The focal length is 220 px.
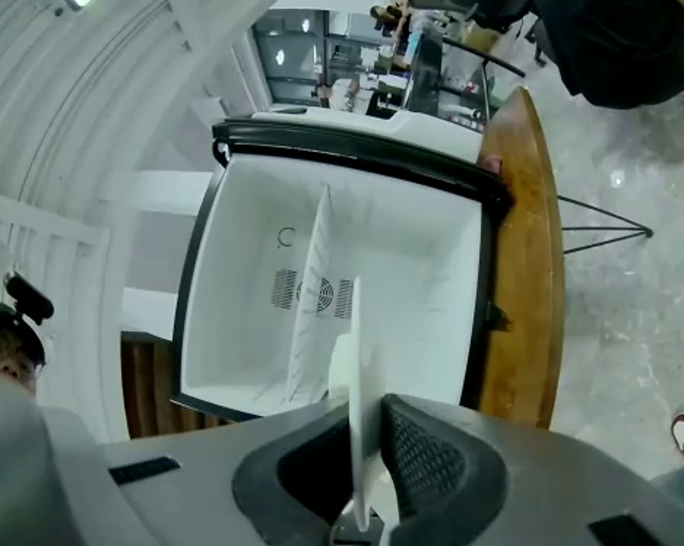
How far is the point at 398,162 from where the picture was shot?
33.1 cm

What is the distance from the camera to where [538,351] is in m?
0.222

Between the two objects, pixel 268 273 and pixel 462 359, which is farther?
pixel 268 273

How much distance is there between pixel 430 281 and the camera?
495 mm

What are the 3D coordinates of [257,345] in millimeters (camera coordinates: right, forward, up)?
(-186, 464, -156)

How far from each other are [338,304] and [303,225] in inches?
7.93

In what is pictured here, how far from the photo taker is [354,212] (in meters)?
0.444

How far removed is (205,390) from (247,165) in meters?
0.379

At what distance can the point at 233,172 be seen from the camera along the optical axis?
355 mm

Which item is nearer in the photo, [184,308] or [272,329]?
[184,308]

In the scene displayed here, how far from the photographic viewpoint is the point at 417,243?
49.0 cm

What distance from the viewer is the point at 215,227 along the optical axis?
35.4 cm

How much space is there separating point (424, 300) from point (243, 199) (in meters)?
0.438

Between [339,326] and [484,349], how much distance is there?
30.5 cm

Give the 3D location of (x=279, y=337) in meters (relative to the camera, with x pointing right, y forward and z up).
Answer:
(-0.139, 0.477, -0.142)

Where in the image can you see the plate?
(354,391)

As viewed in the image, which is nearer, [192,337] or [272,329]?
[192,337]

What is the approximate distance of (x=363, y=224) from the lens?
18.67 inches
